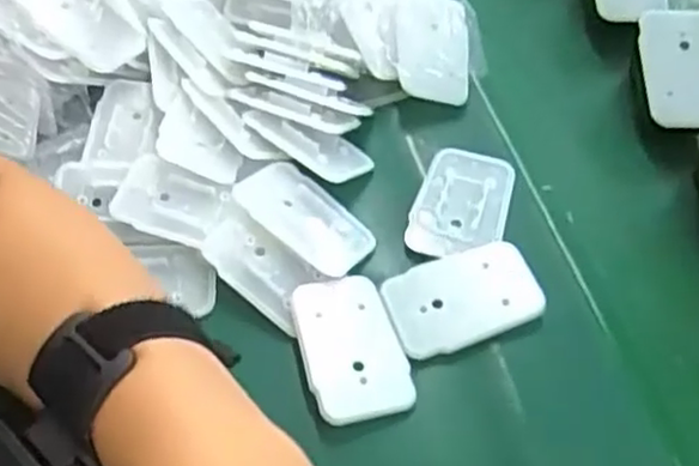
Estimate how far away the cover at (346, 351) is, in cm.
35.7
